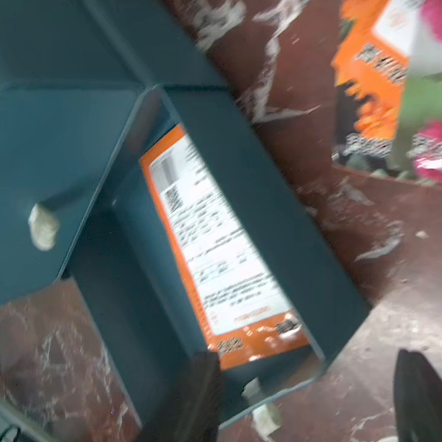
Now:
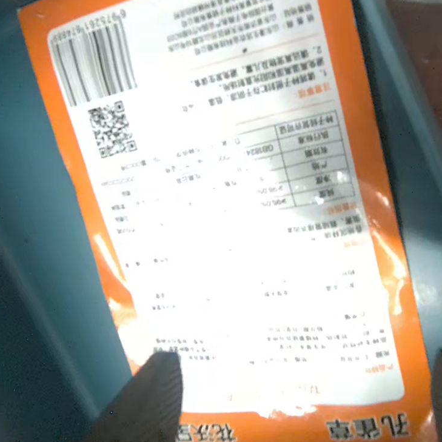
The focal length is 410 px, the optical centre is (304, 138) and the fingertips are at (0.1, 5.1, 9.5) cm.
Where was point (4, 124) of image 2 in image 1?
[138, 212]
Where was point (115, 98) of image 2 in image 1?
[172, 185]
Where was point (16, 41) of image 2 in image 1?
[139, 171]
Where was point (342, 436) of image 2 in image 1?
[277, 334]
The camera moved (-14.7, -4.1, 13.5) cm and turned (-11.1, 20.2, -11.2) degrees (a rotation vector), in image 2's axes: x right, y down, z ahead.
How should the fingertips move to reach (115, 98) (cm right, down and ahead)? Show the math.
Match in image 1: (172, 185)
Lens distortion: small
With the camera's turn undone = (172, 185) rotated by (11.1, -20.2, 11.2) degrees = (-17, 58)
Shift in x = -17 - 115 = -132 px
Pixels from centre = -17 - 304 = -321 px
Depth = (focal length · move right - pixels from centre · move ahead) / shift = (410 · (-14.7) - (-321) · 13.5) / (-132) = (-6027 - (-4333.5)) / (-132) = -1693.5 / (-132) = 12.8 cm
Right of the camera = (x - centre x) · depth / focal length = (115 - 304) · 12.8 / 410 = -5.9 cm
Down from the camera = (y - centre y) · depth / focal length = (98 - 138) · 12.8 / 410 = -1.2 cm
From the fingertips = (right, down, depth) - fingertips = (-5.9, -1.2, 12.8) - (0.1, 5.1, 9.5) = (-6.0, -6.3, 3.3) cm
Between the fingers? no
